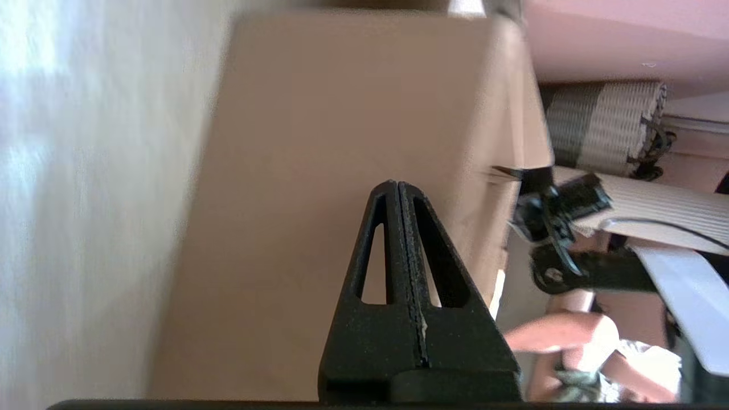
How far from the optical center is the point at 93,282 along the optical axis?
0.140 m

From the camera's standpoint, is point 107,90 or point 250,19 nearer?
point 107,90

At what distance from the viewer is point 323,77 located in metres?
0.172

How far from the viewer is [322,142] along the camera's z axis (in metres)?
0.165

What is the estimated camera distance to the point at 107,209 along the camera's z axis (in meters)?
0.139

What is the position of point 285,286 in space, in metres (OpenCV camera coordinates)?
(-0.036, 0.035, 0.170)

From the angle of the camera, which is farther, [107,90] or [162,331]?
[162,331]

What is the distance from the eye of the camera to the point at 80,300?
13.6 centimetres

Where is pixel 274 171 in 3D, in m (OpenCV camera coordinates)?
(-0.041, -0.018, 0.168)

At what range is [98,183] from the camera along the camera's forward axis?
13.4cm

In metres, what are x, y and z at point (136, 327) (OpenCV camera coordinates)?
(-0.104, 0.053, 0.166)

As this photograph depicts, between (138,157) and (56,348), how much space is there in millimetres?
76

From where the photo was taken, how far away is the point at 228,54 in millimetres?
179

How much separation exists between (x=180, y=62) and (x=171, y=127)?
0.028 m

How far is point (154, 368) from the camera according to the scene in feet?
0.593

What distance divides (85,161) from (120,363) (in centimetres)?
9.2

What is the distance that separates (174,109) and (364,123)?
0.083 meters

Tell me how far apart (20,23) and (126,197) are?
6.4cm

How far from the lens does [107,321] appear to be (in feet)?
0.493

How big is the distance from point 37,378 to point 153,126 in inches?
3.93
